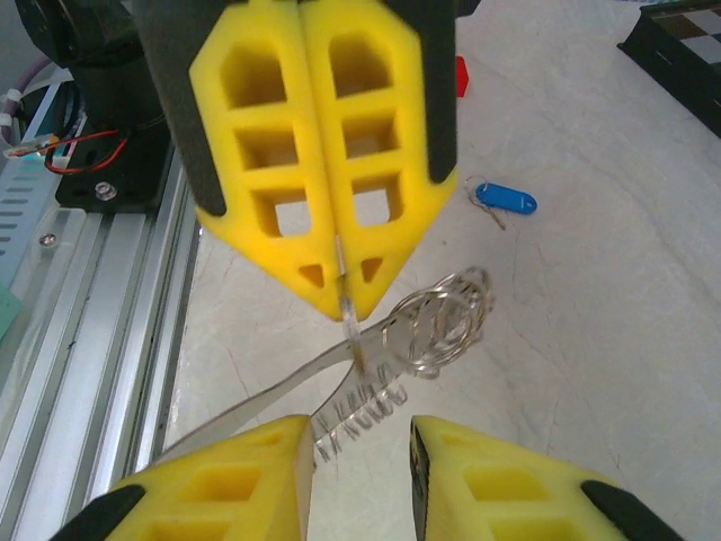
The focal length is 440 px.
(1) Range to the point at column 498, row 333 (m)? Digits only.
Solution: 0.289
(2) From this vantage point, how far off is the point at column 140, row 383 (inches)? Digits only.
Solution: 10.0
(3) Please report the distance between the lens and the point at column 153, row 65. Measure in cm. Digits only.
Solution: 7.2
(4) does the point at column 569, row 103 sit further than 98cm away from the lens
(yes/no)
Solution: No.
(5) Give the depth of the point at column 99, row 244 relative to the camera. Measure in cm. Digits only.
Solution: 30.2
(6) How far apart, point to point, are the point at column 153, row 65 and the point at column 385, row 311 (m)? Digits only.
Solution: 0.233
